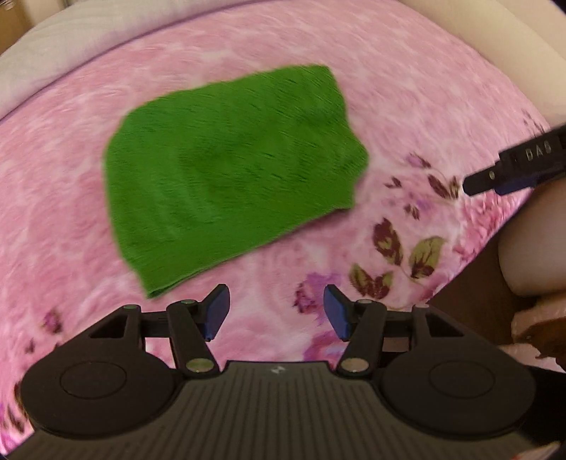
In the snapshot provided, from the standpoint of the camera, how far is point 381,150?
15.68 inches

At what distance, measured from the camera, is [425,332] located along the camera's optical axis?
0.072 m

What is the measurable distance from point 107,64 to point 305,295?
75.0 cm

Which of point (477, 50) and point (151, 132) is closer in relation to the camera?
point (151, 132)

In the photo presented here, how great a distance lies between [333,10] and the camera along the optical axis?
0.620 m

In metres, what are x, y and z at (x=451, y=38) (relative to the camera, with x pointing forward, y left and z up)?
(0.648, -0.622, 0.714)

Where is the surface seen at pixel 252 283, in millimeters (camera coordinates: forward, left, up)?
(302, 39, -62)

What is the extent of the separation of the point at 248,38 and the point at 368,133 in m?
0.399

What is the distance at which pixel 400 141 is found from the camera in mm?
411

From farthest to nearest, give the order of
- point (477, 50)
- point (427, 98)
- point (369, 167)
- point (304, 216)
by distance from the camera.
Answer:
1. point (477, 50)
2. point (427, 98)
3. point (369, 167)
4. point (304, 216)

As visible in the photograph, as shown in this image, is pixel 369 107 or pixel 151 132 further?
pixel 369 107

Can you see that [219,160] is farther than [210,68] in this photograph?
No

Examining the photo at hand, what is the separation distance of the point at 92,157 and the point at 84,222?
135mm

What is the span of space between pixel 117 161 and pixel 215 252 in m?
0.240

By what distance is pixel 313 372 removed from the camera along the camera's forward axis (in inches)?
2.36

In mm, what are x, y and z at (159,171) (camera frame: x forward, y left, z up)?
(339, 178, 82)

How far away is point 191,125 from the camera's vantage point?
0.353 meters

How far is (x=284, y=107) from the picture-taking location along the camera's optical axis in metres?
0.379

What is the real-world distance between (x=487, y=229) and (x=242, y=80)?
1.587 feet

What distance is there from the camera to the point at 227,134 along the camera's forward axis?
0.349 m

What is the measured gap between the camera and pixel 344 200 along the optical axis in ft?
1.099

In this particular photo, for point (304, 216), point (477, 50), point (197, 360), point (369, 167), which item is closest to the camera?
point (197, 360)

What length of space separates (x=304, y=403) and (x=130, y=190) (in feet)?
1.237
